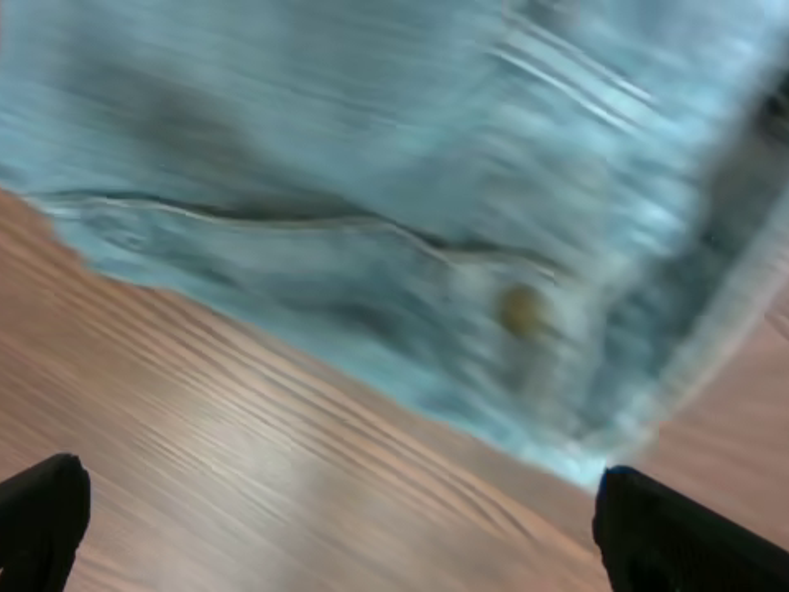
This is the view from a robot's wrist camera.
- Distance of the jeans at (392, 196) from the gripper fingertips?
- ~0.138 metres
